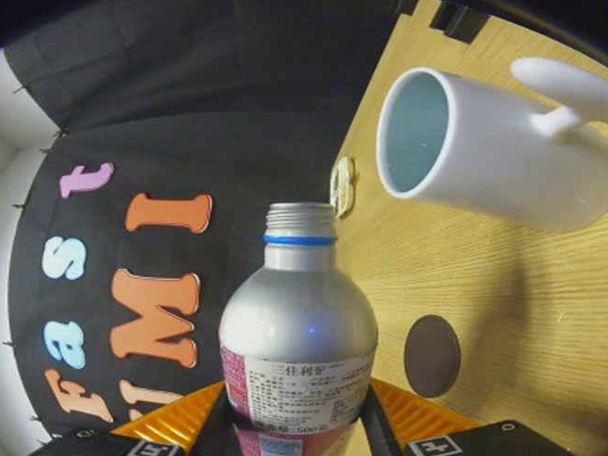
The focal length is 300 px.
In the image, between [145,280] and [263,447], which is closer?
[263,447]

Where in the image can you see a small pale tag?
[342,186]

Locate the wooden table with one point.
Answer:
(556, 321)

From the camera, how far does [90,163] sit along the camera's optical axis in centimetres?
93.3

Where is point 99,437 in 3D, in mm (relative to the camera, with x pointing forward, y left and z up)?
(55, 64, -71)

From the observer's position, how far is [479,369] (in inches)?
6.27

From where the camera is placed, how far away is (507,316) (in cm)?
14.6

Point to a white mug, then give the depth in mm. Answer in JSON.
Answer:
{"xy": [500, 158], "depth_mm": 91}

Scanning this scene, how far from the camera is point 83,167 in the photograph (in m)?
0.925

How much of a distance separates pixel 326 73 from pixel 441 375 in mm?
841

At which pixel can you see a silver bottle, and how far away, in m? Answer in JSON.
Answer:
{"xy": [297, 339], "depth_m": 0.092}

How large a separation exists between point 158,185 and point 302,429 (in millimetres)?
1002

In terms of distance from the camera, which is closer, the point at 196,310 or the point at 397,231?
the point at 397,231

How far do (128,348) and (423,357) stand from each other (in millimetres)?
920

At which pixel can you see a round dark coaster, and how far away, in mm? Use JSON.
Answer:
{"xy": [432, 356], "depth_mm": 229}

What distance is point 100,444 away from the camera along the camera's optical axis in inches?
2.03

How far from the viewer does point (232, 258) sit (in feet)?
2.956

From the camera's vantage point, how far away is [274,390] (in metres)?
0.091

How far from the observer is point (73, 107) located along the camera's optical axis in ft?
2.598

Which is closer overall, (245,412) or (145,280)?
(245,412)

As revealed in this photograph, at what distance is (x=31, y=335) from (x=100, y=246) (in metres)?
0.532

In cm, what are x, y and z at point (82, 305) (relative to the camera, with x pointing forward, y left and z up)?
(80.5, 76.1, -26.9)
